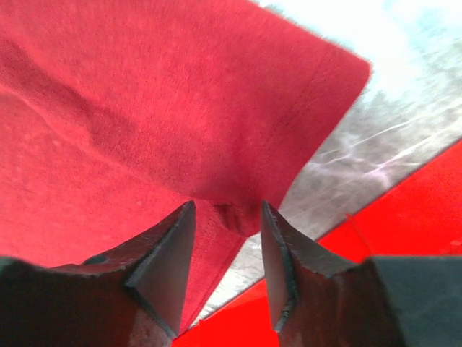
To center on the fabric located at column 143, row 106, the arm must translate left.
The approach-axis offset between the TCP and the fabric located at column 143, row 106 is 0.029m.
